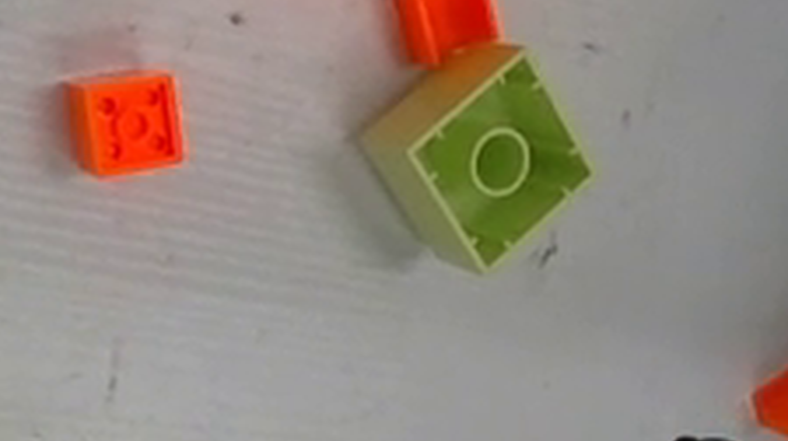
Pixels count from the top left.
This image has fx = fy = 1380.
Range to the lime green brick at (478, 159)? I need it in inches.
10.5 in
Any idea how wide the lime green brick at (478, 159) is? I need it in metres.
0.035 m
